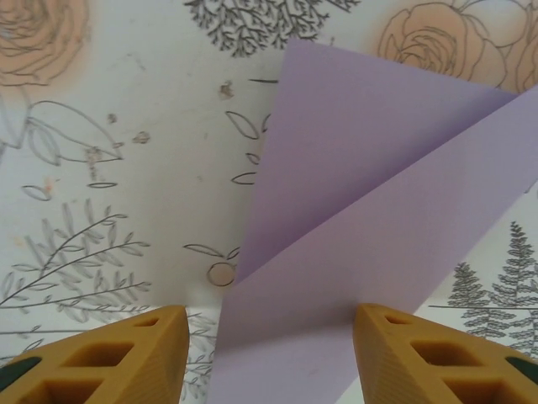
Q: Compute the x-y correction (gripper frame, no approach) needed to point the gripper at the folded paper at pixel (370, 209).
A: Right by 2.7 centimetres, up by 3.0 centimetres
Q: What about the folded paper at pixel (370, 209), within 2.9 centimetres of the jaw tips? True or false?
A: False
